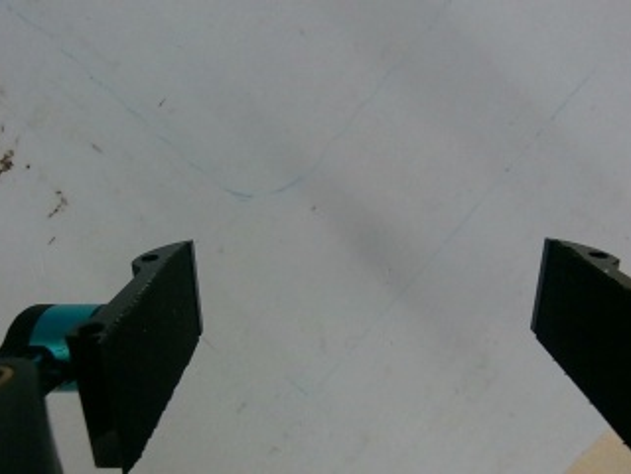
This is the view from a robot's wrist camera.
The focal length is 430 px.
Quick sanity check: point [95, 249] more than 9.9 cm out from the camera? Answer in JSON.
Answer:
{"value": true}
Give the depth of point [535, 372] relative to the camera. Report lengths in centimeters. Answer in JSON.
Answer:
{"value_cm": 21.0}
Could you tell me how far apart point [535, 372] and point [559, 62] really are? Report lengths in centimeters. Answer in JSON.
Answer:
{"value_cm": 15.0}
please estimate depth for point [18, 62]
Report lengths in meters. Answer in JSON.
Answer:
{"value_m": 0.210}
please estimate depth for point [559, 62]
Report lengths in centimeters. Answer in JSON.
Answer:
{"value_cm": 19.9}
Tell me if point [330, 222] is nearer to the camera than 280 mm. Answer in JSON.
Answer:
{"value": true}
